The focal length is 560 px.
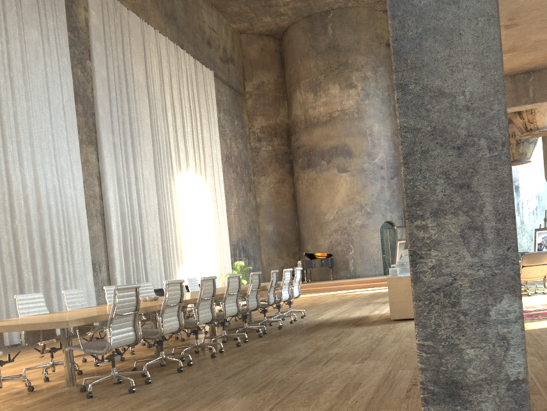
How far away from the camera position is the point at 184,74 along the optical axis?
19.7m

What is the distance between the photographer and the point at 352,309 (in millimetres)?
12108

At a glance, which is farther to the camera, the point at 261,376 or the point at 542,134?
the point at 542,134

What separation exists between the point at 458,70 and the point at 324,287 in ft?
64.4

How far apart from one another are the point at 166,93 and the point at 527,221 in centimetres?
1444

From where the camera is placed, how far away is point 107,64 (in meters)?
15.3

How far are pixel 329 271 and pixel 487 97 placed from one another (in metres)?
22.0

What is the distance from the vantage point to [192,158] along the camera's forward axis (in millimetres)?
19339

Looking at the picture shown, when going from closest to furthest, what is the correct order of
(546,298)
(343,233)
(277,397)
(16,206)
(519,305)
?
1. (519,305)
2. (277,397)
3. (546,298)
4. (16,206)
5. (343,233)

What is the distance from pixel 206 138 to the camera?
20713mm

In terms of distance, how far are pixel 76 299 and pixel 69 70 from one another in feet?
25.7

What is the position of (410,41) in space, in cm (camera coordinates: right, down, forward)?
(59, -70, 256)

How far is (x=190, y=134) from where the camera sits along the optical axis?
19.4 m

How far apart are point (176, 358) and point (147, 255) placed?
9.69 meters

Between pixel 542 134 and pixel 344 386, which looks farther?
pixel 542 134

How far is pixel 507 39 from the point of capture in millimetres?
8098

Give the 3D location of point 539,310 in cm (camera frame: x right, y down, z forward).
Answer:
(411, 161, 854)

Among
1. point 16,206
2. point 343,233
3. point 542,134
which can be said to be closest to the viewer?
point 16,206

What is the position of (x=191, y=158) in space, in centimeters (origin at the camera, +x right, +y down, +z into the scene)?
(-276, -154, 1927)

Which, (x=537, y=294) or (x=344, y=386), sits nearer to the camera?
(x=344, y=386)

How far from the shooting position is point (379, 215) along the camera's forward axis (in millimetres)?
23937

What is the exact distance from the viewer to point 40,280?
11.5 m

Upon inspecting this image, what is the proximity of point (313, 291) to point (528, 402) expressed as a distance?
19.5 m
